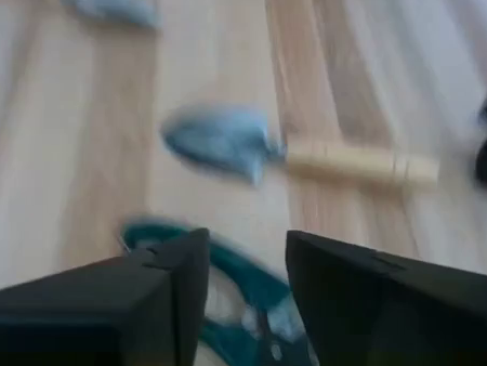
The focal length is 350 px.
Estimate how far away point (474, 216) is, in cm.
22.7
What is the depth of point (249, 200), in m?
0.218
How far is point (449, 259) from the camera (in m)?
0.212
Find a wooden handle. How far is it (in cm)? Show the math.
Pixel: (380, 166)
Endpoints: (287, 154), (437, 173)
Apparent size = sqrt((437 - 287)**2 + (173 - 154)**2) = 151 px
Physical size ~ 9.6 cm
Distance = focal length * physical size / apparent size = 350 * 9.6 / 151 = 22.3 cm
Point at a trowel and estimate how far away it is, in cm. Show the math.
Pixel: (213, 134)
Endpoints: (167, 122), (395, 186)
Apparent size = sqrt((395 - 167)**2 + (186 - 122)**2) = 237 px
Physical size ~ 15.7 cm
Distance = focal length * physical size / apparent size = 350 * 15.7 / 237 = 23.2 cm
